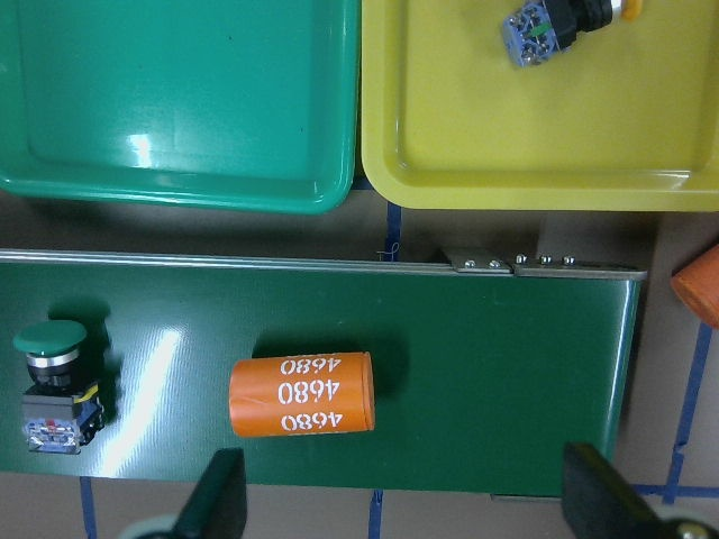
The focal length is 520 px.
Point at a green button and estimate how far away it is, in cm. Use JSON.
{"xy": [51, 337], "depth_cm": 31.4}
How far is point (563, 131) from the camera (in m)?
0.353
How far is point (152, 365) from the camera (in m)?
0.332
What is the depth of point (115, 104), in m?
0.356
